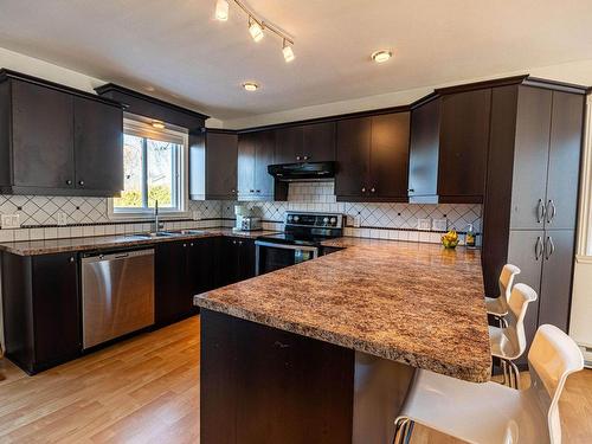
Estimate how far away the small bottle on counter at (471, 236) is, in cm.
280.8
